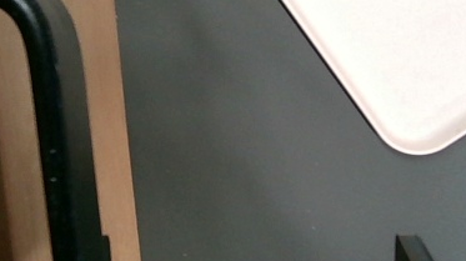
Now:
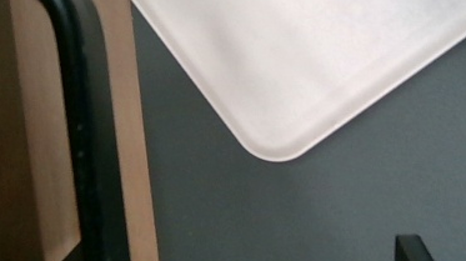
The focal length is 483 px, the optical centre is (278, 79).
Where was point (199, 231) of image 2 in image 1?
[324, 226]
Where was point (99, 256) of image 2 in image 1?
on the gripper
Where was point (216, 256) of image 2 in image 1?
[341, 251]
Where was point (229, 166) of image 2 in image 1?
[361, 159]
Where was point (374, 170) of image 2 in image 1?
out of view
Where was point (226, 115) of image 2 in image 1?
[363, 106]
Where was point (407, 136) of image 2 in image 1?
out of view
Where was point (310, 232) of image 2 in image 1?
[443, 228]
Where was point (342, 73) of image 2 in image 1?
out of view
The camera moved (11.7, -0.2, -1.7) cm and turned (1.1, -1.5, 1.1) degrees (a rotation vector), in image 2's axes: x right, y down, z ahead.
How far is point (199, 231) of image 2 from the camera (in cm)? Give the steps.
Same point in image 1: (324, 226)
Lens distortion: small
Corrected for the turn = (324, 226) rotated by (-1.1, 1.5, -1.1) degrees = (340, 236)
Disparity in x = 340 - 199 = 141 px
Pixels from centre = 340 - 278 = 62 px
Depth = (focal length · move right - pixels from centre · move ahead) / disparity = (483 · 11.7 - 62 · (-1.7)) / 141 = (5651.1 - (-105.4)) / 141 = 5756.5 / 141 = 40.8 cm
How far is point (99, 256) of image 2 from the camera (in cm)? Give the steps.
Same point in image 1: it moves with the camera, so can't triangulate
Estimated depth ≈ 11.1 cm
